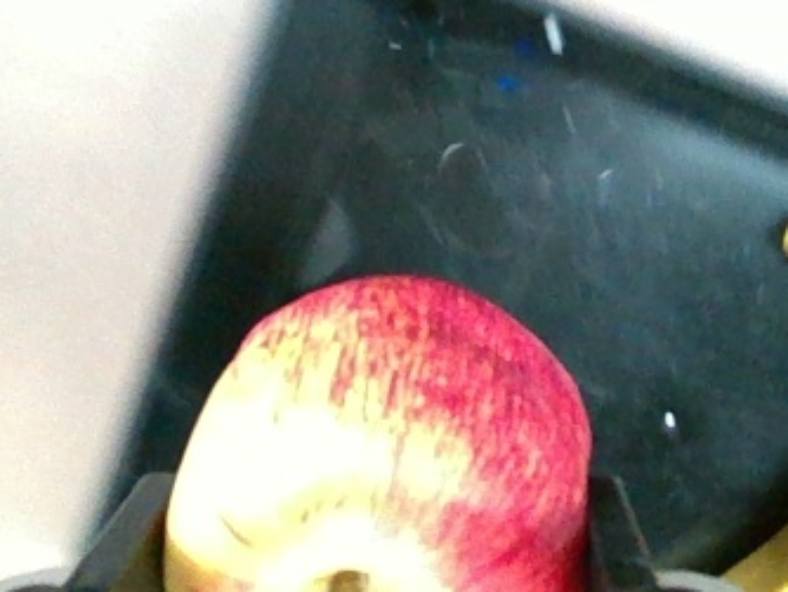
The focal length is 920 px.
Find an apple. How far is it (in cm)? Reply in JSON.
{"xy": [373, 557], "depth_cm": 12.1}
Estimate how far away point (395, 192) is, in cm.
32.8
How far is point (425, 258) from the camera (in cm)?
33.0
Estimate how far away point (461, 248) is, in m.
0.328
